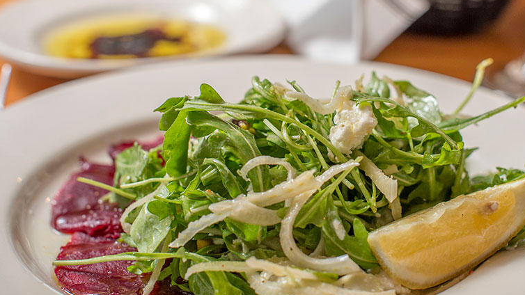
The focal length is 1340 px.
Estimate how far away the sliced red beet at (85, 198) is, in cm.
63.3
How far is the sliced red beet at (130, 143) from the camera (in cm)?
66.6
